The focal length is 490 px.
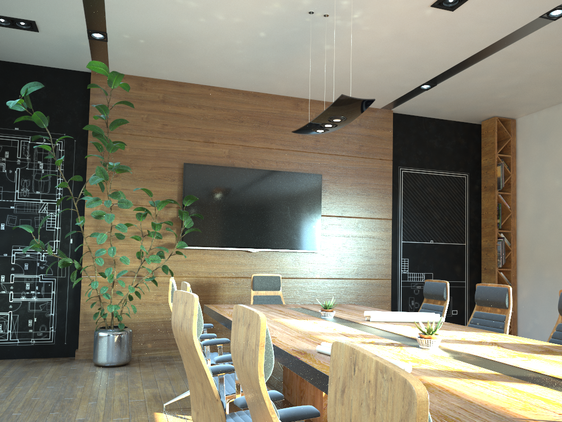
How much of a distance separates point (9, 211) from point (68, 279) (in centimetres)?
110

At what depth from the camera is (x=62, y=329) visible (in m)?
6.18

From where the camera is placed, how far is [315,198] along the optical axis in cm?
716

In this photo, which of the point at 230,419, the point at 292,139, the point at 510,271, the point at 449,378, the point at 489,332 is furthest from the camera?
the point at 510,271

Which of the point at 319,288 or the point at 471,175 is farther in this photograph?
the point at 471,175

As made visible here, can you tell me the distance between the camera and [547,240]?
734 centimetres

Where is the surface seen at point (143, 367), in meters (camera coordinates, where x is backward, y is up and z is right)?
(-5.69, -1.57, -1.61)

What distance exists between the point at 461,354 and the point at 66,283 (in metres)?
5.15

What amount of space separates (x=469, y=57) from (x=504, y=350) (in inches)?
161

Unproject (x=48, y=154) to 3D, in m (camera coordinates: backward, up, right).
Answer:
(-6.22, 1.01, -2.98)

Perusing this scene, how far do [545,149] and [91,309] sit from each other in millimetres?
6965

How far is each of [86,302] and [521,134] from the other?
706 cm

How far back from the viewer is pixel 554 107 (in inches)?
288

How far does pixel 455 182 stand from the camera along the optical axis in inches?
321

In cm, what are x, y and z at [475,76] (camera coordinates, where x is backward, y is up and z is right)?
(-625, 202, 249)

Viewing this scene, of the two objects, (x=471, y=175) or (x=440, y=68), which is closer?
(x=440, y=68)

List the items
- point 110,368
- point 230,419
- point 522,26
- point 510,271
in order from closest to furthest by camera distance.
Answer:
1. point 230,419
2. point 522,26
3. point 110,368
4. point 510,271

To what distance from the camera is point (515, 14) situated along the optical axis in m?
4.70

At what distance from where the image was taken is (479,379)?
81.5 inches

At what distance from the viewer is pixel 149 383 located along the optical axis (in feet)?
16.3

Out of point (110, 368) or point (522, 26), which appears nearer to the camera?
point (522, 26)

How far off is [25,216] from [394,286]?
5352 mm

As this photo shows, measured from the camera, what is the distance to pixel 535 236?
755 centimetres
